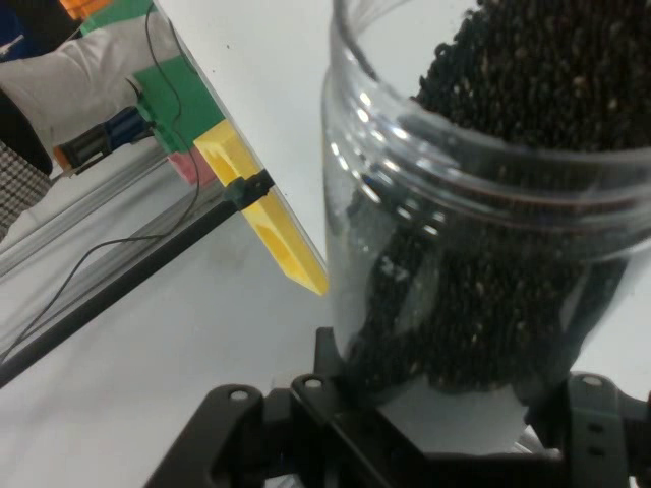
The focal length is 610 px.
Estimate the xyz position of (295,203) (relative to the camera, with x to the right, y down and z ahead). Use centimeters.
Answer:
(-3.5, -4.6, 71.0)

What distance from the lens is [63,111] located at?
66.81 inches

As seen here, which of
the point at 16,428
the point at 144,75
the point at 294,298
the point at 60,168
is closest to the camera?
the point at 294,298

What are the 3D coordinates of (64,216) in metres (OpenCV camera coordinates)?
(-1.234, -0.131, 2.931)

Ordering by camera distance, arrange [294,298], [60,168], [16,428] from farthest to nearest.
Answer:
[60,168], [16,428], [294,298]

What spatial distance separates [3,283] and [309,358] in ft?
6.800

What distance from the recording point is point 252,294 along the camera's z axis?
58.07 inches

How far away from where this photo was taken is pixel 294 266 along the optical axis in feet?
3.345

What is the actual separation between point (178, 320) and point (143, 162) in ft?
5.373

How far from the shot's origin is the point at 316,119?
508 millimetres

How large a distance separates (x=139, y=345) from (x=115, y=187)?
1.539 m

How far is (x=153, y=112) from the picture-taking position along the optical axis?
2.097 meters

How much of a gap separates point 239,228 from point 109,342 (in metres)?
0.472

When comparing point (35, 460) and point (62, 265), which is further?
point (62, 265)

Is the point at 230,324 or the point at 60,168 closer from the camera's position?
the point at 230,324

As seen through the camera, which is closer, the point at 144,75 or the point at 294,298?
the point at 294,298

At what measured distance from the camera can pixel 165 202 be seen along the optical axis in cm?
248.5

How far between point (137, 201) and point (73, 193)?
0.593 metres

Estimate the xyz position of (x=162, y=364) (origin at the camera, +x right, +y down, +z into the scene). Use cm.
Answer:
(-38.6, 28.6, 145.8)

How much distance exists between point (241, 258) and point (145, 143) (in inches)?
68.86

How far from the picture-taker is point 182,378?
4.472ft

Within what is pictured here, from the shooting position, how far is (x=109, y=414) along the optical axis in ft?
4.641

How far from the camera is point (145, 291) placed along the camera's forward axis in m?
1.804
